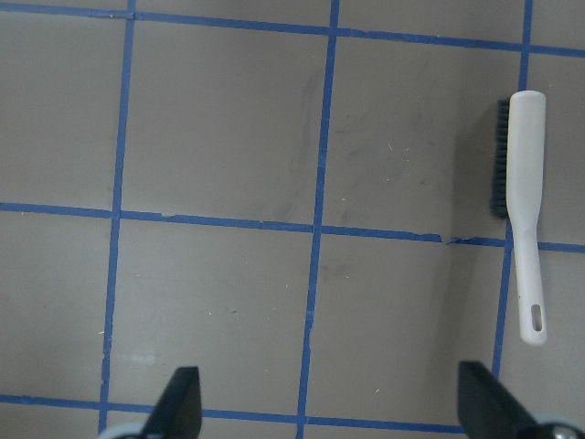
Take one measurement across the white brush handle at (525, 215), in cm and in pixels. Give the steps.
Physical size ≈ 26.9 cm
Edges: (525, 91), (526, 342)
Apparent size = √((526 − 525)² + (342 − 91)²) = 251 px
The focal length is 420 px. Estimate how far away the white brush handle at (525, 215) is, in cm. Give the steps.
Depth = focal length × physical size / apparent size = 420 × 26.9 / 251 = 45.0 cm
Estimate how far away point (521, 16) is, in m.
0.507
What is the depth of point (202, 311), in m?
0.518
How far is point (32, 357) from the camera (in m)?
0.517
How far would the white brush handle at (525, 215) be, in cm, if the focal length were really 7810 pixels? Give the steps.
Depth = focal length × physical size / apparent size = 7810 × 26.9 / 251 = 837.0 cm
